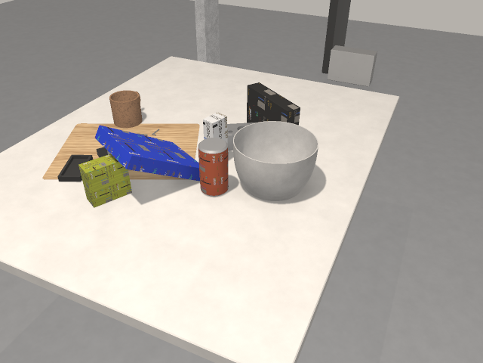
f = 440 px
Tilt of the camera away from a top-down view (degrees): 55
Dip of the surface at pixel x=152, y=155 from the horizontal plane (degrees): 30
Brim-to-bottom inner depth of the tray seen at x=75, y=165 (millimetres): 9
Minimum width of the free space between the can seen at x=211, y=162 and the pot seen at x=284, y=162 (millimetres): 13
